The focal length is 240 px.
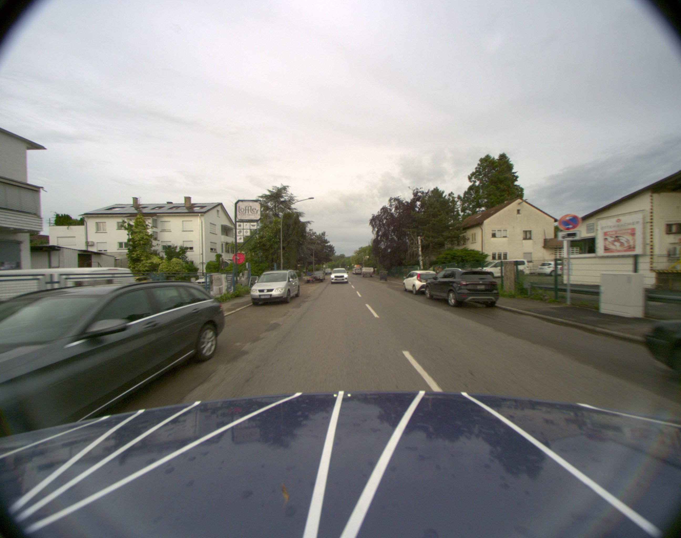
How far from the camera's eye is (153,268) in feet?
94.9

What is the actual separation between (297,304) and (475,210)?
43.7 meters

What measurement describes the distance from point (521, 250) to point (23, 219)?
42.2 m

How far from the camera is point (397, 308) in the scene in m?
10.2

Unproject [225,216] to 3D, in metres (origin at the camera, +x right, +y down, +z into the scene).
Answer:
(-19.41, -9.19, 39.95)

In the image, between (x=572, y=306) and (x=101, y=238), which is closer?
(x=572, y=306)

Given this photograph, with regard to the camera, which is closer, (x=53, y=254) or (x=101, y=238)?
(x=53, y=254)

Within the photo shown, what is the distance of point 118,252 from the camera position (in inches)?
1289

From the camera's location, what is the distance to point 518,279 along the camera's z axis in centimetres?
1124

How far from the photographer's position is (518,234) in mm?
29158

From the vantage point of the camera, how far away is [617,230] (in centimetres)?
1334

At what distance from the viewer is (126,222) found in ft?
90.0

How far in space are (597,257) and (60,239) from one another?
5689 centimetres

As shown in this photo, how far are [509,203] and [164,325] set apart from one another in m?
37.0

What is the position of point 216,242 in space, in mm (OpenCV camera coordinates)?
(-19013, -4455, 36335)

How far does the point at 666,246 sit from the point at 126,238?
50.4m

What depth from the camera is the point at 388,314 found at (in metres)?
8.63

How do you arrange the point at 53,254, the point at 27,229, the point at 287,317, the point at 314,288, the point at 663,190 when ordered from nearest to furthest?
the point at 287,317 < the point at 663,190 < the point at 27,229 < the point at 314,288 < the point at 53,254

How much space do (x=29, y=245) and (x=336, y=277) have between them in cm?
2106

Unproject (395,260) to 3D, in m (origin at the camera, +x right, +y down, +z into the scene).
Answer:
(8.47, -1.70, 37.99)

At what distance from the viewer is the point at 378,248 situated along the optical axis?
39.0 meters

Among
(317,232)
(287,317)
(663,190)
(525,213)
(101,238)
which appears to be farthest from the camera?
(317,232)
